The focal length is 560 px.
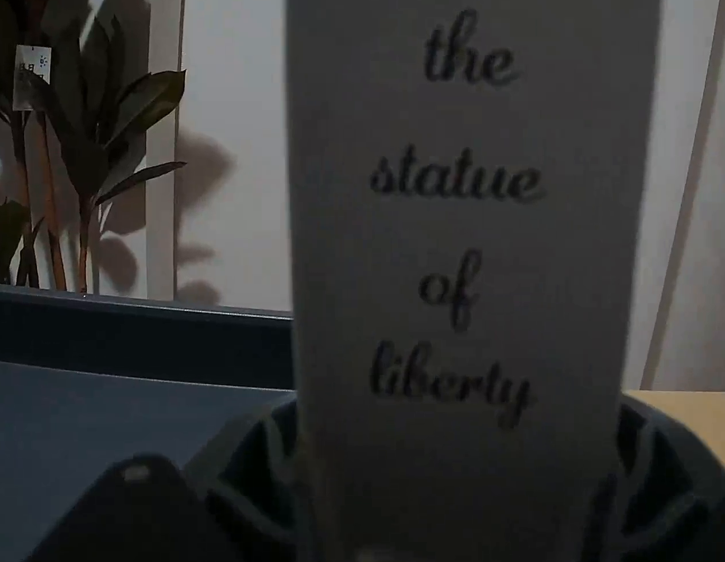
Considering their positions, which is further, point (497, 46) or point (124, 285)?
point (124, 285)

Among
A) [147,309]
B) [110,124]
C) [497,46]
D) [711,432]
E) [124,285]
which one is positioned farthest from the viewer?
[124,285]

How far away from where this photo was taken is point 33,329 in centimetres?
37.7

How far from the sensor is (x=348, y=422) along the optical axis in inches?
3.36

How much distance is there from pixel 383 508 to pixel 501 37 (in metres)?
0.072

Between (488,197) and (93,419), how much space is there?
34.3 cm

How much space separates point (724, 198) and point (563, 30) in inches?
69.01

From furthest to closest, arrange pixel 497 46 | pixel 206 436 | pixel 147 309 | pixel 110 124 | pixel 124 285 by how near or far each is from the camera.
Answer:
pixel 124 285 → pixel 110 124 → pixel 147 309 → pixel 206 436 → pixel 497 46

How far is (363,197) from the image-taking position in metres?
0.072

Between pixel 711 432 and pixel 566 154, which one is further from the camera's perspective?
pixel 711 432

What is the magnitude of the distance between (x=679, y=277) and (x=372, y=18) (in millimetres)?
1756

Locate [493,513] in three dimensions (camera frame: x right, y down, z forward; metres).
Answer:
(0.020, 0.037, 0.088)

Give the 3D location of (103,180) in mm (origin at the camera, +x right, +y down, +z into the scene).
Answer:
(-569, -212, 1245)

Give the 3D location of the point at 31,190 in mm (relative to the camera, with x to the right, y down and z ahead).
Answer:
(-735, -190, 1246)

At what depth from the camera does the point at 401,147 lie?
69 millimetres

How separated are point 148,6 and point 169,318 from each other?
3.508ft

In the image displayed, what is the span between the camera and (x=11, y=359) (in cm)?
38.8

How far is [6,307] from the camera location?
372 millimetres

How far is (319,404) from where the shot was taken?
85 millimetres

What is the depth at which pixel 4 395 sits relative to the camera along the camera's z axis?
0.359 metres

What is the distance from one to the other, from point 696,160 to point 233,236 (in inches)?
51.96

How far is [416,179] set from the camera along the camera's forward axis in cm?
7.0
